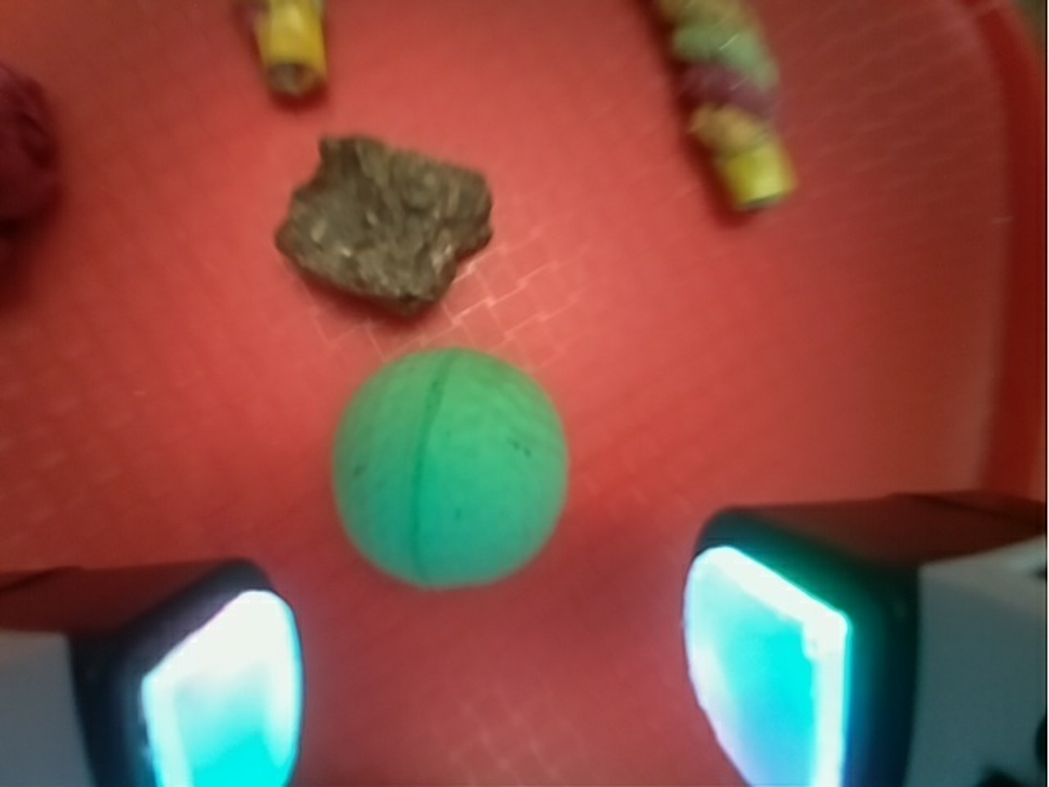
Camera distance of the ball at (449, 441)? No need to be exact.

0.08 m

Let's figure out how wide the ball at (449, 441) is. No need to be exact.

0.04 m

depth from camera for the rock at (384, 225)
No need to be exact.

0.09 m

